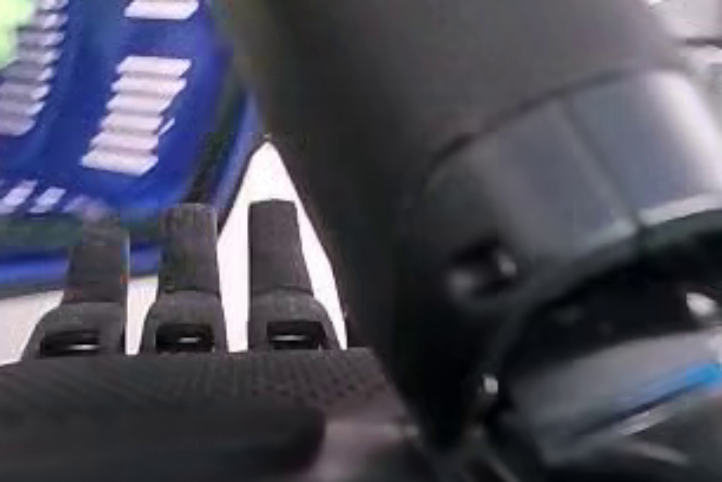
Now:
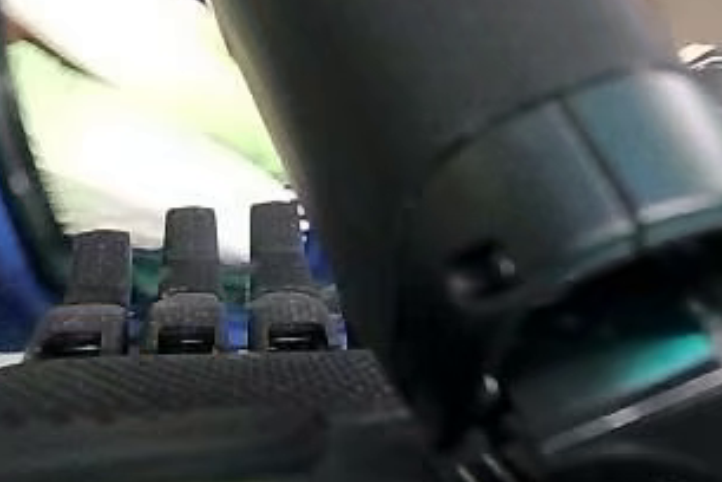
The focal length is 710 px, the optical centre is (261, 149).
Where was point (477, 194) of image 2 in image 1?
on the gripper
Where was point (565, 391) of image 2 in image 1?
on the gripper
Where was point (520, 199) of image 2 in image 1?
on the gripper
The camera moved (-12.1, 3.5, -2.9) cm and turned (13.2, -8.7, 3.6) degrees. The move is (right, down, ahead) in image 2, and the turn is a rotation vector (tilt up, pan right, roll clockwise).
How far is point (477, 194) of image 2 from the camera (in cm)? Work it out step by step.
Match in image 1: it moves with the camera, so can't triangulate
Depth ≈ 5.4 cm
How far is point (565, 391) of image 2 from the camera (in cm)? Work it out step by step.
Match in image 1: it moves with the camera, so can't triangulate
Depth ≈ 5.8 cm
